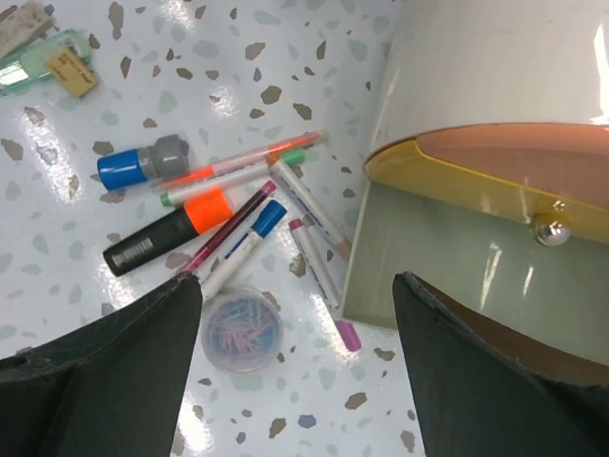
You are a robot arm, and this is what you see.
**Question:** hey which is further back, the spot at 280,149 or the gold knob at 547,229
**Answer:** the spot at 280,149

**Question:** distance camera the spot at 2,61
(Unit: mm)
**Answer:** roughly 334 mm

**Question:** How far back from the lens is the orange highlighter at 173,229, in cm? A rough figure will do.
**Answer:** roughly 35 cm

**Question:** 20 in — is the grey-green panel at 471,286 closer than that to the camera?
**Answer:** yes

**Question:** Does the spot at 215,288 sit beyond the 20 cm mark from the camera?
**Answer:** yes

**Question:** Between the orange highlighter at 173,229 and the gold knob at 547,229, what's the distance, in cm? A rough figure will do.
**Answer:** roughly 26 cm

